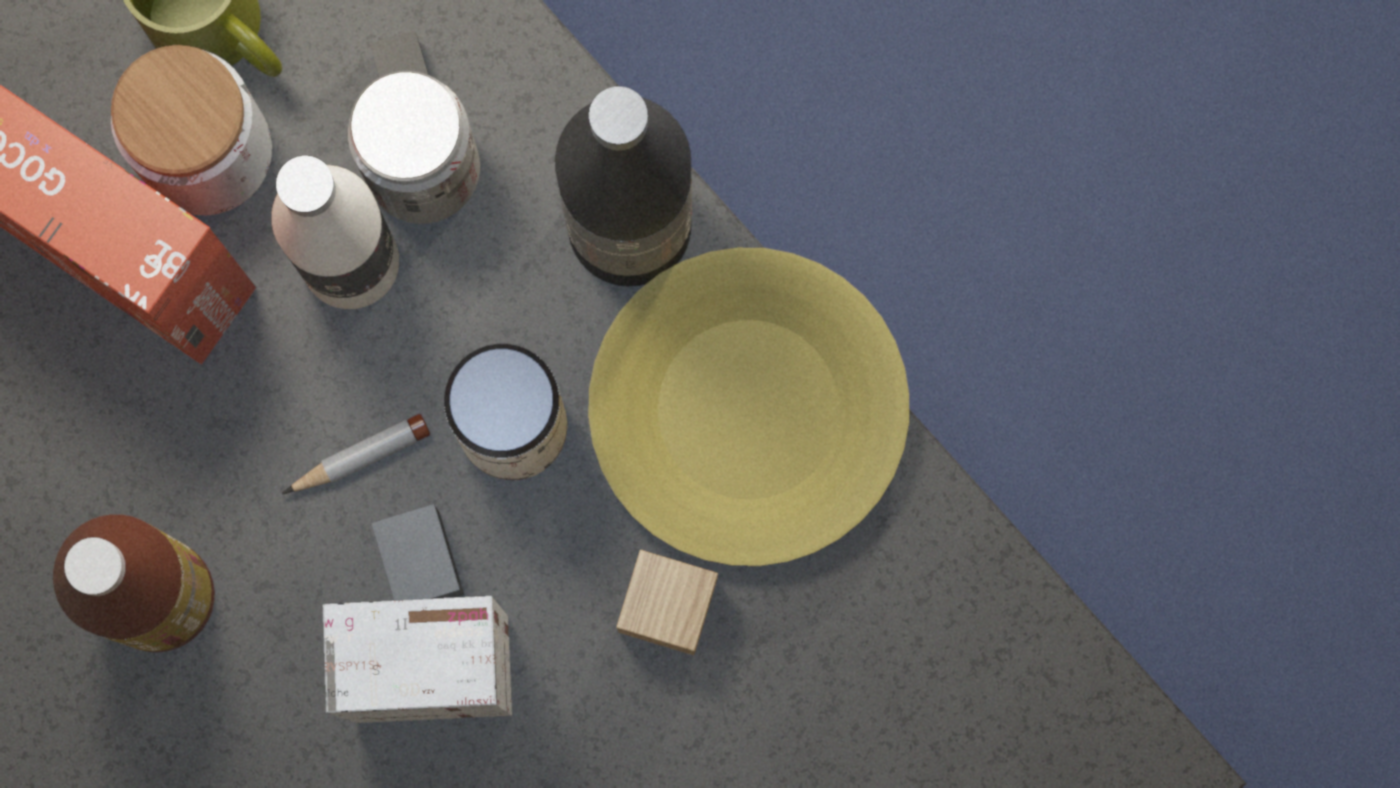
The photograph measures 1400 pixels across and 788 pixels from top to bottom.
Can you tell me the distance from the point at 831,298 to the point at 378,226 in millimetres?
287

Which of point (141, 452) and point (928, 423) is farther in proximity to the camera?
point (928, 423)

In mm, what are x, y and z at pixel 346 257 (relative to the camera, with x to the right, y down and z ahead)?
(-200, -77, 1805)

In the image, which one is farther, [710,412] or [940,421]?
[940,421]

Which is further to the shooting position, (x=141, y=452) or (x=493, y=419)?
(x=141, y=452)

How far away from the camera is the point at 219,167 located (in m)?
1.859

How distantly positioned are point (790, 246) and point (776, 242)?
0.041 ft

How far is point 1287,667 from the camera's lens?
2676 millimetres

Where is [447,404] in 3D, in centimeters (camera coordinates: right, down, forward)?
(-14.4, 0.6, 181.8)

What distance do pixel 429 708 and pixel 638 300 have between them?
0.302 metres

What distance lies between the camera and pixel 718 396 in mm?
1936

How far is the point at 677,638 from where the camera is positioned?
187.2cm

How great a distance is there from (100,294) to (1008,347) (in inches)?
39.36

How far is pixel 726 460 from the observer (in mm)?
1931

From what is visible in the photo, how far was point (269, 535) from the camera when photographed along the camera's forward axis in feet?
6.325

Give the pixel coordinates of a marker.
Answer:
(364, 453)

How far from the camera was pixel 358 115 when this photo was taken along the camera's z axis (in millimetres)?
1839

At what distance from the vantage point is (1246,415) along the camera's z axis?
2705 millimetres
